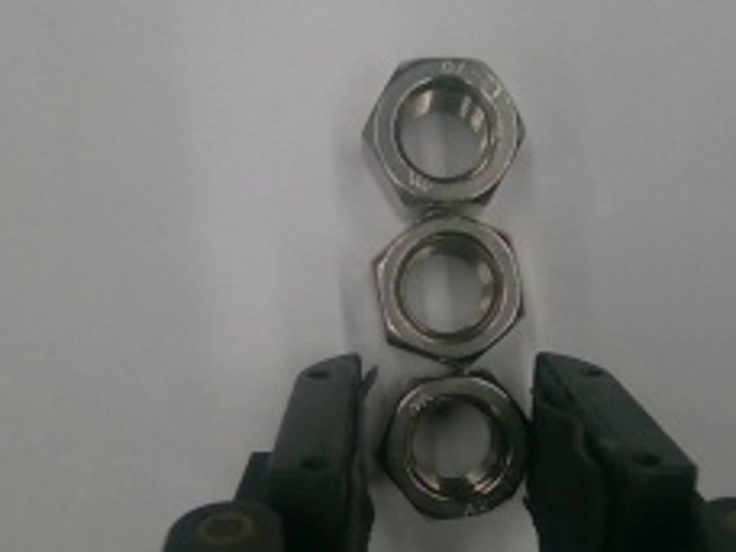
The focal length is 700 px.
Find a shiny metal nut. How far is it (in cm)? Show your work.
Location: (450, 85)
Endpoints: (366, 133), (521, 133)
Apparent size = 521 - 366 = 155 px
Physical size ≈ 2.2 cm
Distance = focal length * physical size / apparent size = 700 * 2.2 / 155 = 9.9 cm
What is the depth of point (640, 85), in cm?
11.1
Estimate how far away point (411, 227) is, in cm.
10.1
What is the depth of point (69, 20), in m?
0.11
